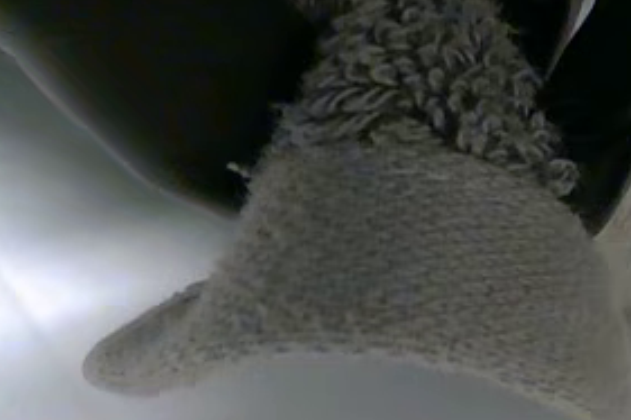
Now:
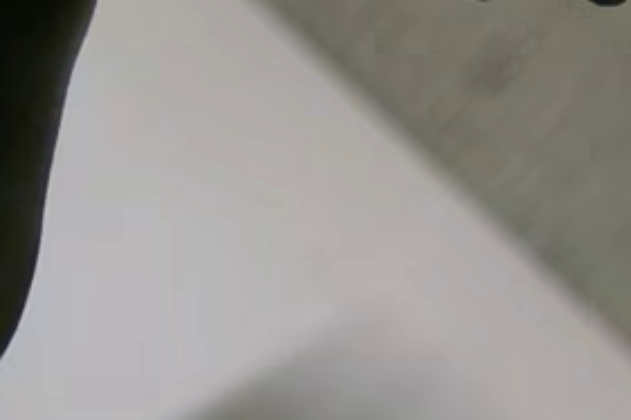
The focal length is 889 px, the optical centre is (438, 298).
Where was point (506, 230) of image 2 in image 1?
out of view
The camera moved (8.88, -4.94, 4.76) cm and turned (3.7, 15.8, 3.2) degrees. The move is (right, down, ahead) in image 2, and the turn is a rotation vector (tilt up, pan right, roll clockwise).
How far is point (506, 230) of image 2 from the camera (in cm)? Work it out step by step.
In image 1: out of view, so can't triangulate
Depth ≈ 55.1 cm
